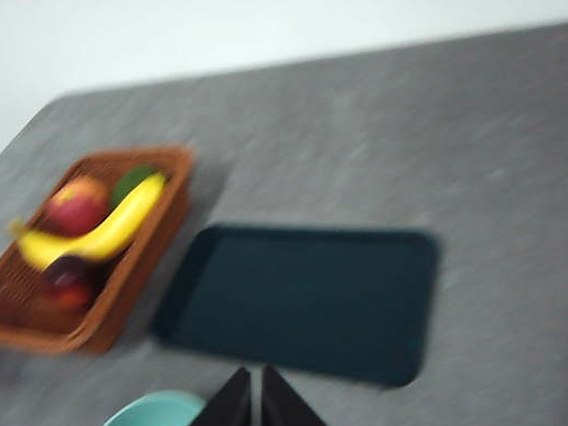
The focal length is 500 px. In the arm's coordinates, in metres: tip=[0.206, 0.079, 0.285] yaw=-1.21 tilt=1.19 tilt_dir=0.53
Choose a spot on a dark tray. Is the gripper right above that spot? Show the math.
Dark tray: at (304, 299)
Where the gripper would land: below the image
Error right in the image ≈ -0.049 m
Error up in the image ≈ 0.239 m
Image right, in the arm's axes = (cos(yaw), sin(yaw)) = (cos(-1.21), sin(-1.21)) = (0.353, -0.936)
Image up, in the arm's axes = (-sin(yaw), cos(yaw)) = (0.936, 0.353)
Move = error right × image right + error up × image up = -0.049 × (0.353, -0.936) + 0.239 × (0.936, 0.353) = (0.206, 0.130) m
New position = tip + move = (0.206, 0.079) + (0.206, 0.130) = (0.412, 0.209) m
Distance to move = √(0.206² + 0.130²) = 0.244 m
Lined up (within 0.02 m)? 0.244 ≥ 0.02, so no
